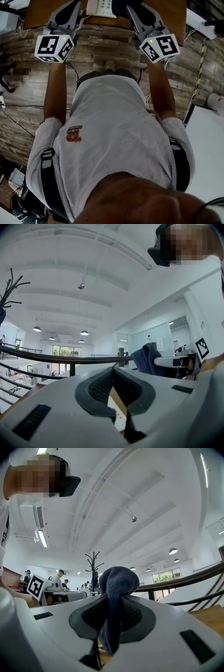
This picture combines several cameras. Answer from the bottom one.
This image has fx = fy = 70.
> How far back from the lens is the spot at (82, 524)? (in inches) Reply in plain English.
The distance from the camera to the spot at (82, 524) is 120.7 inches.
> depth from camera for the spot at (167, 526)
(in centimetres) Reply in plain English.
The spot at (167, 526) appears at a camera distance of 341.4 centimetres.
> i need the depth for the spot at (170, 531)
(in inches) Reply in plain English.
The spot at (170, 531) sits 142.9 inches from the camera.
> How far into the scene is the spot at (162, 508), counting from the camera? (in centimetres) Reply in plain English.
The camera is separated from the spot at (162, 508) by 251.3 centimetres.
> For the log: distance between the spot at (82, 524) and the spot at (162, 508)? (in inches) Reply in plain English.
The distance separating the spot at (82, 524) and the spot at (162, 508) is roughly 175.0 inches.
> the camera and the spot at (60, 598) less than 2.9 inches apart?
No
